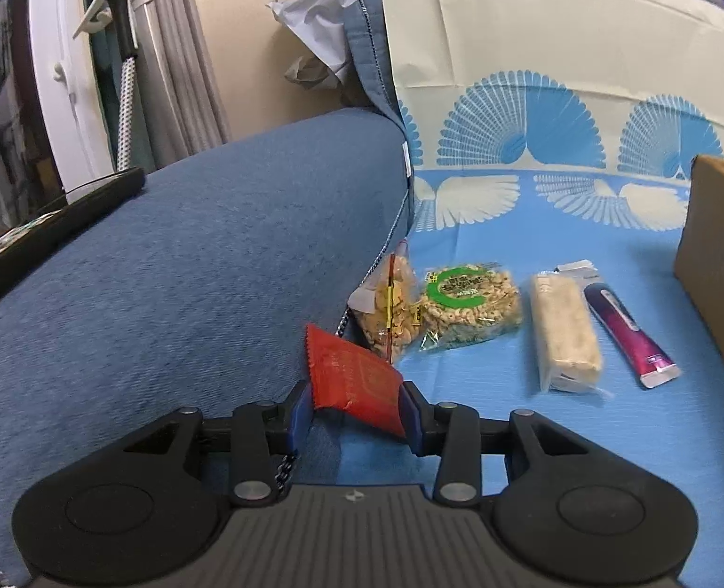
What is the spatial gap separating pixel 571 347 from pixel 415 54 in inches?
18.88

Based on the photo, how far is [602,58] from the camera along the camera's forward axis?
0.36 metres

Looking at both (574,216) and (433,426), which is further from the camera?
(574,216)

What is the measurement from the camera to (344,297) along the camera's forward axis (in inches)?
9.45

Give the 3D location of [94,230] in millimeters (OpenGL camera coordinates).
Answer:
(-112, 28, -114)

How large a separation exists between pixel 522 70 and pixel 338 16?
32.2 cm

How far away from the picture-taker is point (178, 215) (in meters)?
0.14

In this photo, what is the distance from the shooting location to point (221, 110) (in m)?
0.75

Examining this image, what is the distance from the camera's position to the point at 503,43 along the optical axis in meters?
0.40

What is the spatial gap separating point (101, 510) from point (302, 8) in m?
0.74

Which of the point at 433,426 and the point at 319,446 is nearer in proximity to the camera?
the point at 433,426

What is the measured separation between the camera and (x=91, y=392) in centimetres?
7.5

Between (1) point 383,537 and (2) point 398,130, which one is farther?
(2) point 398,130

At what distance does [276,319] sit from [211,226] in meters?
0.05

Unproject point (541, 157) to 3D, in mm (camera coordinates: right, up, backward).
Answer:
(275, 211, -456)

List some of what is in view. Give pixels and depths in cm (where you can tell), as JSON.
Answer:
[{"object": "box wall", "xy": [711, 235]}, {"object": "white rice bar", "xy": [562, 334], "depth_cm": 19.6}, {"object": "purple stick pack", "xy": [626, 334], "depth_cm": 20.3}, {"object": "black phone", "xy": [61, 216]}, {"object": "red snack packet", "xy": [353, 376], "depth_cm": 17.2}, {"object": "green-labelled cereal pack", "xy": [466, 301], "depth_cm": 25.0}]

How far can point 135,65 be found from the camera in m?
0.42

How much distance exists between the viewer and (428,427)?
98mm
